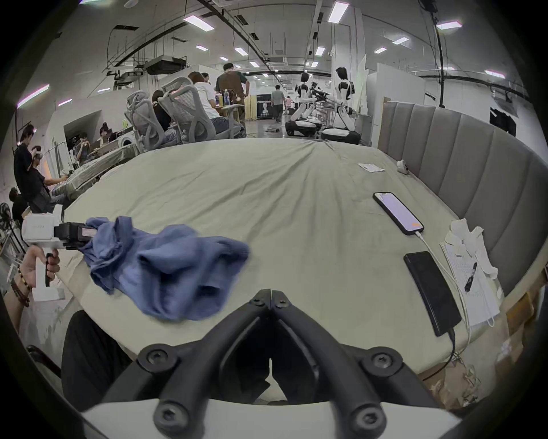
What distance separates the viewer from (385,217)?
330mm

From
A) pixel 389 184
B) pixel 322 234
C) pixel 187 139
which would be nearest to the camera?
pixel 322 234

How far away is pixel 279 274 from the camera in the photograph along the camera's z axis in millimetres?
228

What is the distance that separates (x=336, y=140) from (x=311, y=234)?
2785 mm

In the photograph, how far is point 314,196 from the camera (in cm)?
39.4

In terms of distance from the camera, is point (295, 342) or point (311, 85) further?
point (311, 85)

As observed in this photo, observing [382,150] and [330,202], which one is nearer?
[330,202]

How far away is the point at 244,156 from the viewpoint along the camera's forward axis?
0.653 metres

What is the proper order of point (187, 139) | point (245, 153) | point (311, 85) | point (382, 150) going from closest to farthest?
1. point (245, 153)
2. point (382, 150)
3. point (187, 139)
4. point (311, 85)

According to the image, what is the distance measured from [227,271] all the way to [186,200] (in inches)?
10.48

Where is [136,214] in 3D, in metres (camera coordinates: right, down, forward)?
(-0.376, -0.014, 0.342)

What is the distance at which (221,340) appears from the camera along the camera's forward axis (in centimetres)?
5.4

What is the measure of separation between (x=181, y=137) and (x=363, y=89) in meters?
3.515

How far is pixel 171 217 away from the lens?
33.2 cm

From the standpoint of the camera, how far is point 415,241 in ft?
0.870

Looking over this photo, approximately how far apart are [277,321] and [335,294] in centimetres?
15.7

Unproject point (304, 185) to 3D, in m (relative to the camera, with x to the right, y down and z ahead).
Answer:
(0.083, -0.097, 0.441)

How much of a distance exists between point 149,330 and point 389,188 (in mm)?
670

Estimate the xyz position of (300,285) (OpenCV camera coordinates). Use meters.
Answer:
(0.037, 0.091, 0.213)

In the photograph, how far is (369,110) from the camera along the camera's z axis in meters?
2.347

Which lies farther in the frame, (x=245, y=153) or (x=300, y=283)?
(x=245, y=153)

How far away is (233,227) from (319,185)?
0.268m

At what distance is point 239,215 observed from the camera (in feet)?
1.102
